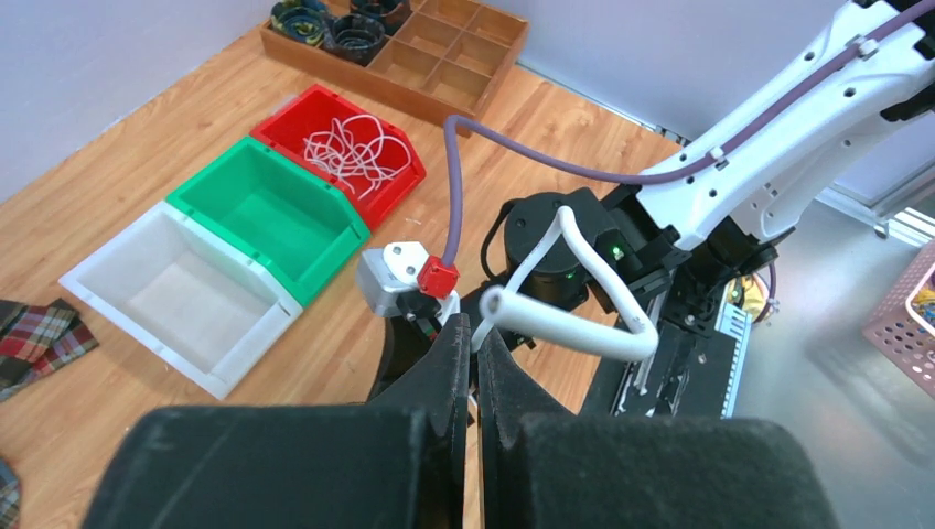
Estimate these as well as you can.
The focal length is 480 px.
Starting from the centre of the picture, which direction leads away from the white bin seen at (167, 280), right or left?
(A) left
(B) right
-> B
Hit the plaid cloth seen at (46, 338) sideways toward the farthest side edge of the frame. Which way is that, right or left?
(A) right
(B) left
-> A
